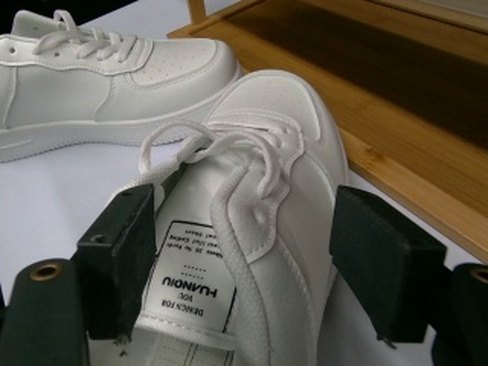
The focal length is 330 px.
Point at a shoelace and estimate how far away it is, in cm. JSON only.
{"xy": [110, 43], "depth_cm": 27.1}
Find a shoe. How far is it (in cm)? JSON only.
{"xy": [67, 84], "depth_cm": 26.5}
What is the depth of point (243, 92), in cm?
22.3
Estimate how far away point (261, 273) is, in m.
0.10
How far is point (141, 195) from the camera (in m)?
0.09
